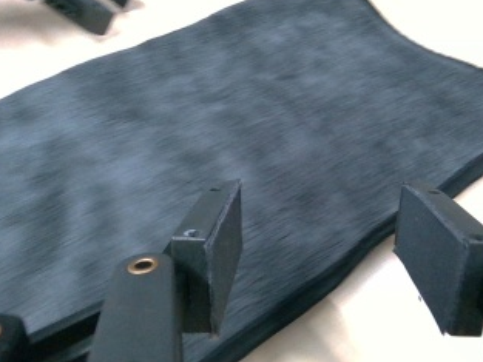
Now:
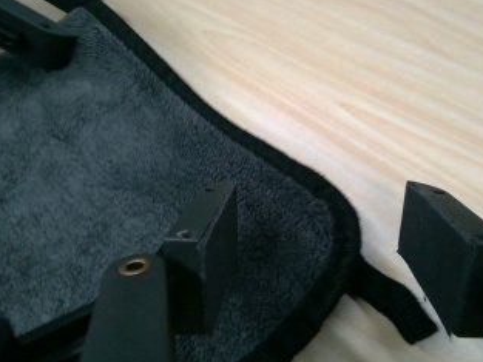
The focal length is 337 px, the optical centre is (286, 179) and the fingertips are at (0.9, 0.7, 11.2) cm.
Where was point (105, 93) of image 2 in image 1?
[337, 23]
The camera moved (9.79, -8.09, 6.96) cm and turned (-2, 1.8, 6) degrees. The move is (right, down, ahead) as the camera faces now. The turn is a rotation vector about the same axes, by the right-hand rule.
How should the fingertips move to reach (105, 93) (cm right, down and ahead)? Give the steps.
In image 1: (337, 23)
Lens distortion: small
Corrected for the turn = (337, 23) rotated by (2, -1.8, -6) degrees = (310, 5)
Disparity in x = 310 - 105 = 205 px
Pixels from centre = 310 - 286 = 24 px
Depth = (focal length × move right - pixels from centre × move ahead) / disparity = (337 × 9.79 - 24 × 6.96) / 205 = (3299.23 - 167.04) / 205 = 3132.19 / 205 = 15.3 cm
Right of the camera = (x - centre x) × depth / focal length = (105 - 286) × 15.3 / 337 = -8.2 cm
Down from the camera = (y - centre y) × depth / focal length = (93 - 179) × 15.3 / 337 = -3.9 cm
Offset = (right, down, depth) - fingertips = (-8.2, -3.9, 15.3) - (0.9, 0.7, 11.2) = (-9.1, -4.6, 4.1) cm
Would closing now pinch that exact spot? no
